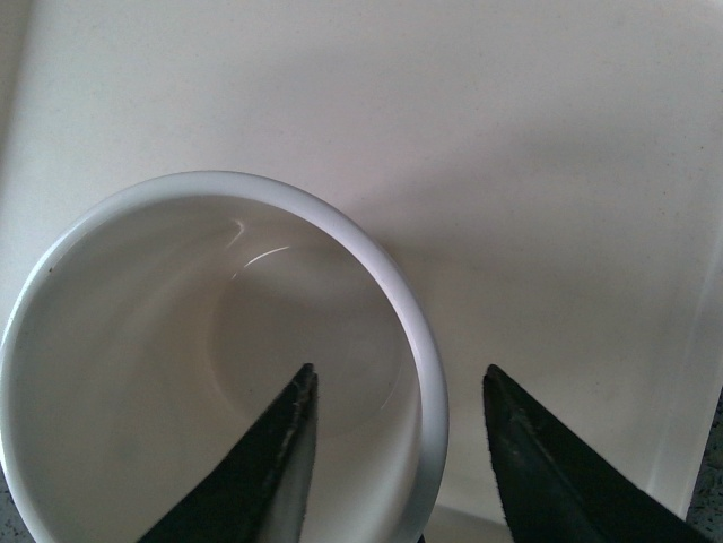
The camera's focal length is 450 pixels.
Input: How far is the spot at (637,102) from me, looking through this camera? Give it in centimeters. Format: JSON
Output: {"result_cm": 16.1}
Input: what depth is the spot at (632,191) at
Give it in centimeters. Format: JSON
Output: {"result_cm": 16.1}
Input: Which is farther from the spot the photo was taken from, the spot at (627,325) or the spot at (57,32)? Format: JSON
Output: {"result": "spot at (57,32)"}
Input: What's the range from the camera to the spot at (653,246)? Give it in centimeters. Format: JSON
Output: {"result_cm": 16.0}
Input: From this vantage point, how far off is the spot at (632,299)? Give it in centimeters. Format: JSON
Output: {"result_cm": 16.1}
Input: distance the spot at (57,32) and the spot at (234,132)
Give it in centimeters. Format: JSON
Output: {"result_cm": 9.3}
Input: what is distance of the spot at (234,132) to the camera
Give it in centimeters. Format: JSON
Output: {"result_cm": 17.9}
